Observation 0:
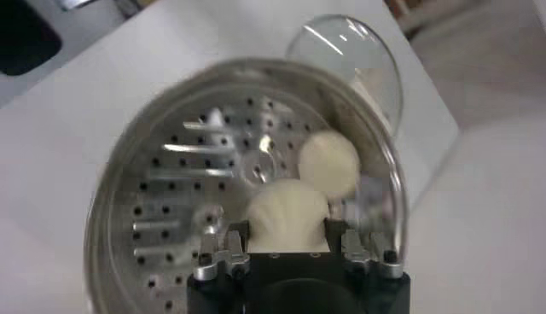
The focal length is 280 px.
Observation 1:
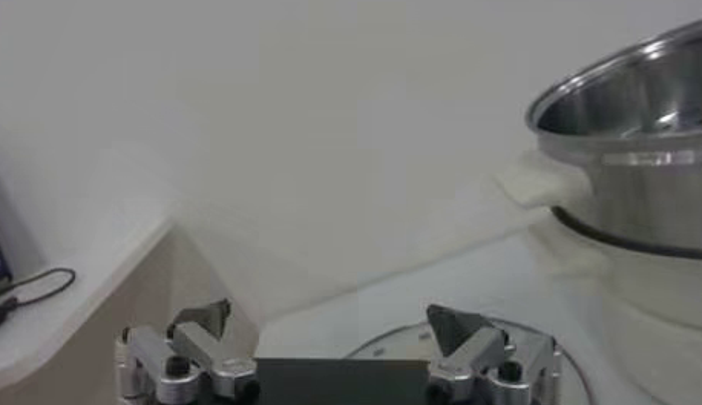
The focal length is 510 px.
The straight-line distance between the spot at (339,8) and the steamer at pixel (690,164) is 48.5 cm.
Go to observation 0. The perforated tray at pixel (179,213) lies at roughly 27.6 cm from the camera.
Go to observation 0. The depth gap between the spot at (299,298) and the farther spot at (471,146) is 52.4 cm.
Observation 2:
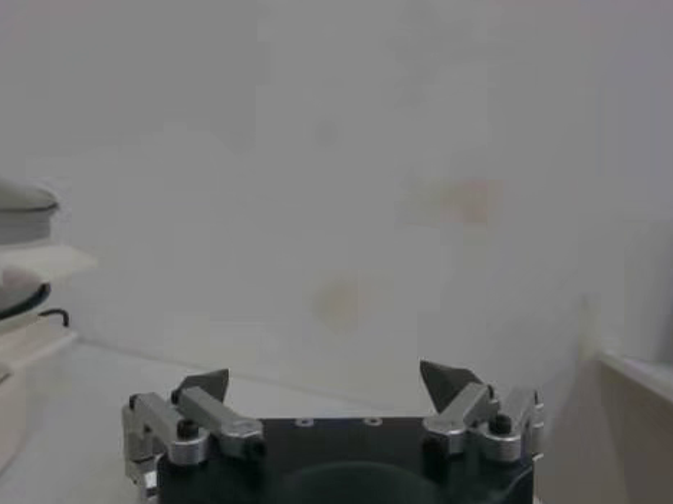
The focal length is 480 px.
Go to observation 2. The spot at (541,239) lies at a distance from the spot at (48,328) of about 62.0 cm.
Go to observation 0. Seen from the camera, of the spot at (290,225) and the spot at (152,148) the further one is the spot at (152,148).
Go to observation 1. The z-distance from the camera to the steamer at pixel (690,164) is 27.6 cm.
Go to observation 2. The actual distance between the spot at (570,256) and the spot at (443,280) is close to 18.4 cm.
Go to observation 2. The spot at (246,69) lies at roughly 64.2 cm from the camera.
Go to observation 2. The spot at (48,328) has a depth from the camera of 36.2 cm.
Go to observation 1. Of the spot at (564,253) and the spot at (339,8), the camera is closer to the spot at (564,253).
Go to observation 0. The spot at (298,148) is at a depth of 33.4 cm.
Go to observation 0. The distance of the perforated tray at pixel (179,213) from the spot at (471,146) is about 67.0 cm.
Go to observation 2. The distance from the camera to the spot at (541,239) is 69.4 cm.
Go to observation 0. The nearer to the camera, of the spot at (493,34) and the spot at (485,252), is the spot at (485,252).
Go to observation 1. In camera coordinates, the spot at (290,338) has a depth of 69.8 cm.
